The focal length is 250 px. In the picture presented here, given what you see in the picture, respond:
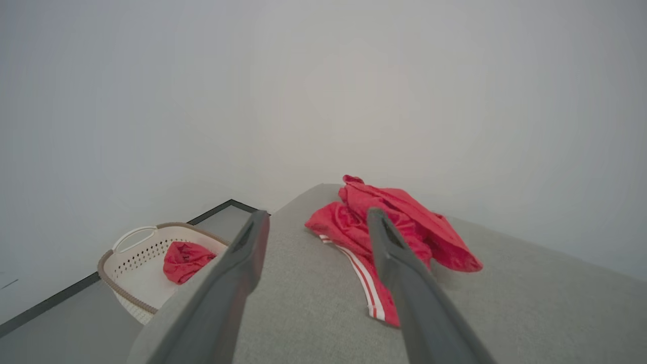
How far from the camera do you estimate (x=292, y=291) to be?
12.27 inches

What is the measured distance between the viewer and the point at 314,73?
72.5 cm

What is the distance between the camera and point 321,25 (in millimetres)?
666

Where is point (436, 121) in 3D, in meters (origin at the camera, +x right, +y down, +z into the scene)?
(0.296, -0.187, 0.641)

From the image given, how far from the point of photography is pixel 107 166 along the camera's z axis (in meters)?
0.652

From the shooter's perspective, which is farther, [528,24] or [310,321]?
[528,24]

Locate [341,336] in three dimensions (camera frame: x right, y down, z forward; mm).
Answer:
(20, 156, 266)

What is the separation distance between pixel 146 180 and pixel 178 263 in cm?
30.5

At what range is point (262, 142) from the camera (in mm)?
922

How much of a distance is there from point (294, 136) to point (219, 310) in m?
0.809

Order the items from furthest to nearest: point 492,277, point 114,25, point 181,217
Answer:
point 181,217
point 114,25
point 492,277

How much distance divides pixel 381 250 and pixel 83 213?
2.802ft

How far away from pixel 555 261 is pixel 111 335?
3.174 ft

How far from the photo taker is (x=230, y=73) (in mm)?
839

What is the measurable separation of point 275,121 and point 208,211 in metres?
0.506

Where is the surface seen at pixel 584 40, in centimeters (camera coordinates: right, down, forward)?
(53.7, -31.5, 46.8)

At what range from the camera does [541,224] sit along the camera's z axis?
630 millimetres

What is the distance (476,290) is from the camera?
32.9 cm

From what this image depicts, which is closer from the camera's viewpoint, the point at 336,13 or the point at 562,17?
the point at 562,17

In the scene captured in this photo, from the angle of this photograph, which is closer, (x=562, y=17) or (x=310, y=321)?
(x=310, y=321)

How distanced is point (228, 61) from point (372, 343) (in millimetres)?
904

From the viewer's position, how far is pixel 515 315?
0.979 feet

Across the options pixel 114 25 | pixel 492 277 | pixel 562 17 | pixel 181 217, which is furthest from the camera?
pixel 181 217
